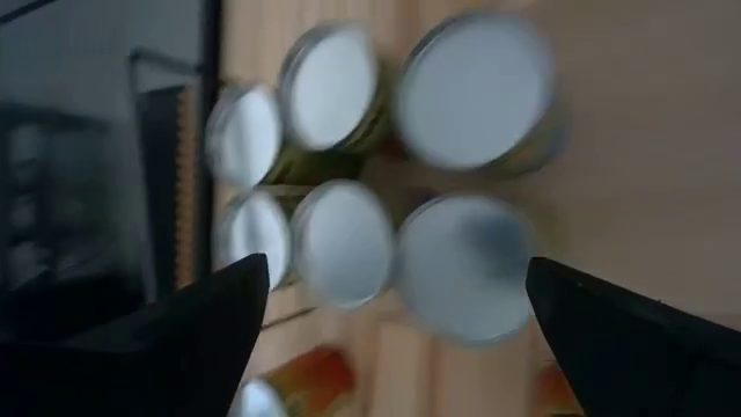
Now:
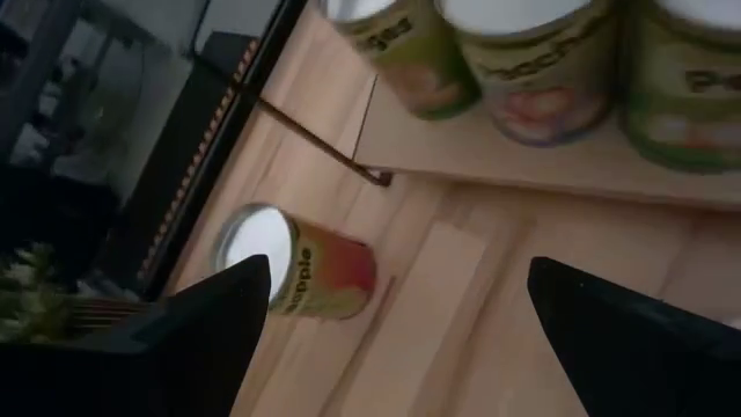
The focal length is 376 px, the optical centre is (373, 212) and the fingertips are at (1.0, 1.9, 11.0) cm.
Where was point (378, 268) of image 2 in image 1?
[353, 364]
